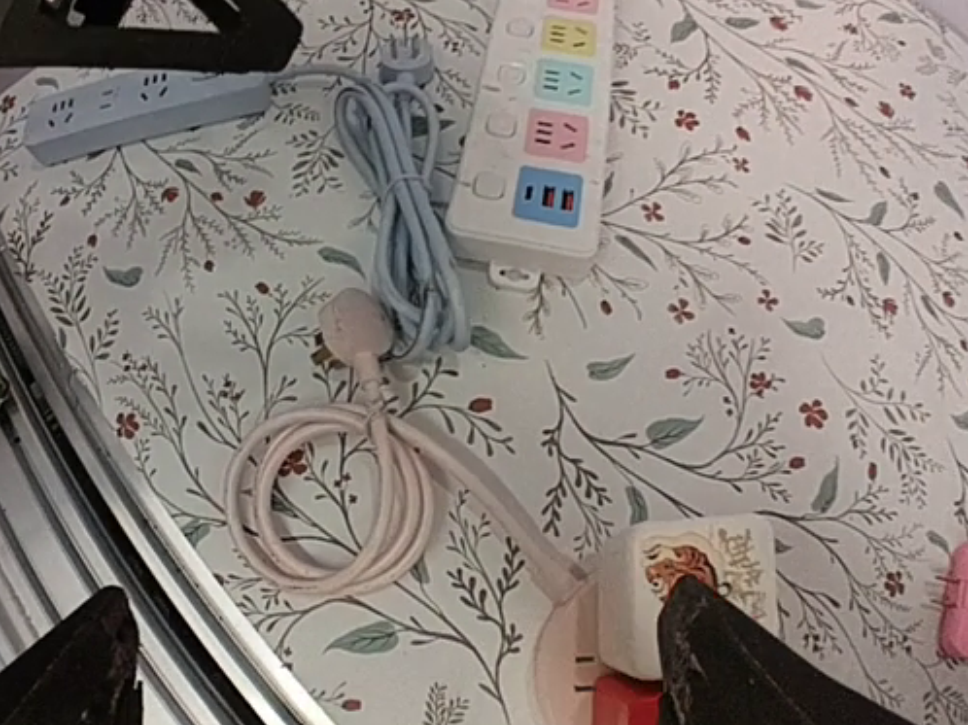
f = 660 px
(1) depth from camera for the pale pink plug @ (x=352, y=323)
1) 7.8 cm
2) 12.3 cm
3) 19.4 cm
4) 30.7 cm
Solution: 4)
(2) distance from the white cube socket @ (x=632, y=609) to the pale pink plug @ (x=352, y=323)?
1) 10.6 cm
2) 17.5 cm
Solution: 2)
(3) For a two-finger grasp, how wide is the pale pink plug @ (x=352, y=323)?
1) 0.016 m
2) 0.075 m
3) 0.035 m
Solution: 3)
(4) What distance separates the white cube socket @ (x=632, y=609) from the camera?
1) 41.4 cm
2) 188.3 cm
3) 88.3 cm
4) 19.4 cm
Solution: 4)
